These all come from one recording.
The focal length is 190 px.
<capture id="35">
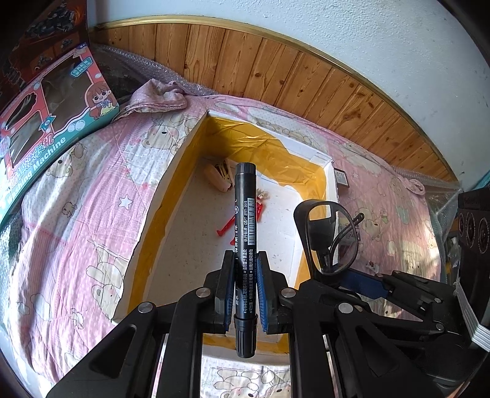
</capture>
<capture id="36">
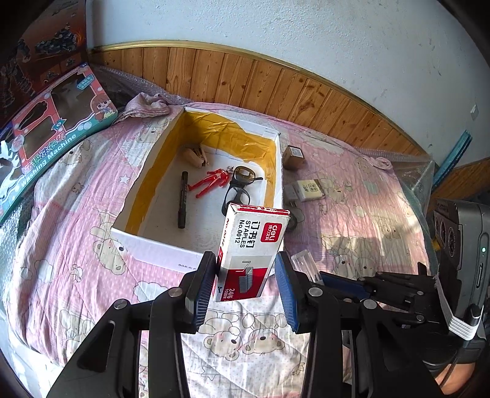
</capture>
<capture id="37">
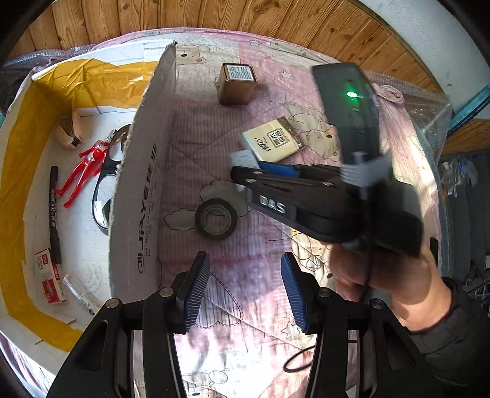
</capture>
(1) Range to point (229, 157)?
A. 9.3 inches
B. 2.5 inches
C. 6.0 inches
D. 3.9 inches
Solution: A
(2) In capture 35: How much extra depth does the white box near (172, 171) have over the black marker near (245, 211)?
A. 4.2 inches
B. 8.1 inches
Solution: A
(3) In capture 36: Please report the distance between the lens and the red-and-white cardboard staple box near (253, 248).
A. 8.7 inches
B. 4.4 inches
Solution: B
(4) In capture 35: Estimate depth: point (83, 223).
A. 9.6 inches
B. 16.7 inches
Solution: A
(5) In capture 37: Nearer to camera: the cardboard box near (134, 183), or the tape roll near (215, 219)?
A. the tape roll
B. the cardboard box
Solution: B
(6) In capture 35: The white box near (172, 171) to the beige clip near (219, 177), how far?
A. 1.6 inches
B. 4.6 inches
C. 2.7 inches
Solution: B
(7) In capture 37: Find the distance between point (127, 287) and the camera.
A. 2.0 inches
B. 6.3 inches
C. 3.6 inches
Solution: C
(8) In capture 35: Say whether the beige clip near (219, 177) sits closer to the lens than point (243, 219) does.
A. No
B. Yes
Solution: A
